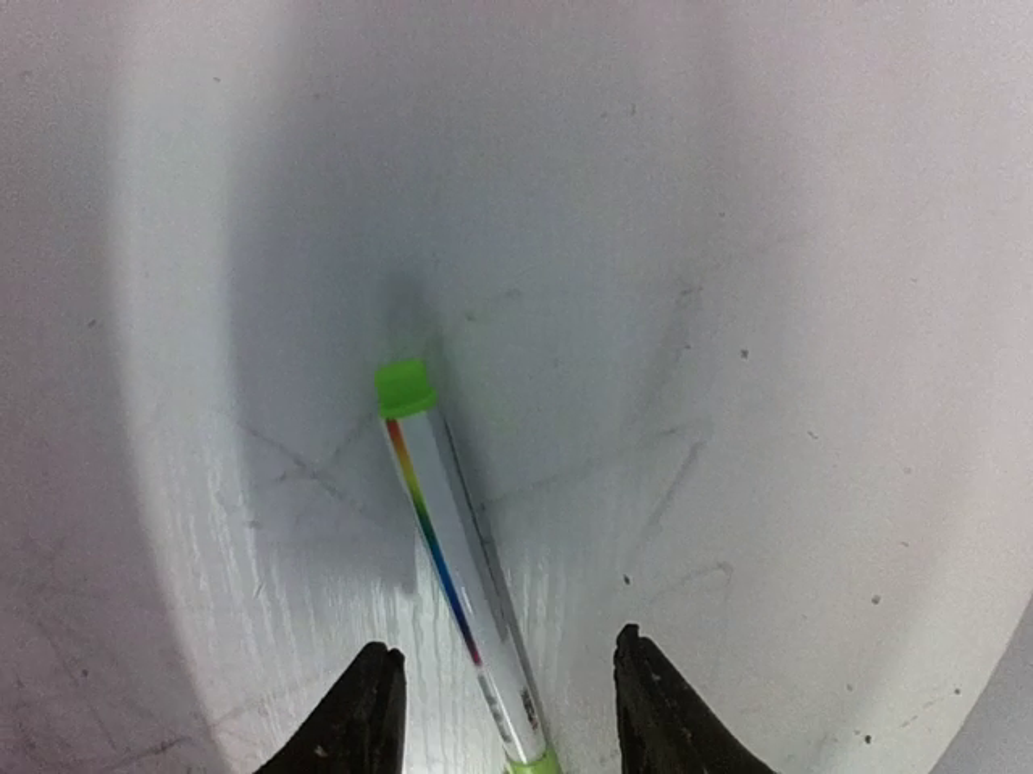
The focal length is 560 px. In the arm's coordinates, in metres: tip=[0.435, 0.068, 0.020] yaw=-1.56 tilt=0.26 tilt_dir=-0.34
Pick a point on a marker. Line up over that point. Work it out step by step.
Marker: pixel (414, 423)
Going straight down, the gripper lands at: (506, 611)
Offset right in the image ≈ -0.017 m
Offset up in the image ≈ 0.044 m
Image right, in the arm's axes = (cos(yaw), sin(yaw)) = (cos(-1.56), sin(-1.56)) = (0.011, -1.000)
Image up, in the arm's axes = (-sin(yaw), cos(yaw)) = (1.000, 0.011)
Move = offset right × image right + offset up × image up = -0.017 × (0.011, -1.000) + 0.044 × (1.000, 0.011) = (0.044, 0.017) m
New position = tip + move = (0.435, 0.068) + (0.044, 0.017) = (0.479, 0.085) m
Distance to move = √(0.044² + 0.017²) = 0.047 m
Lined up before the move (within 0.02 m)? 0.047 ≥ 0.02, so no
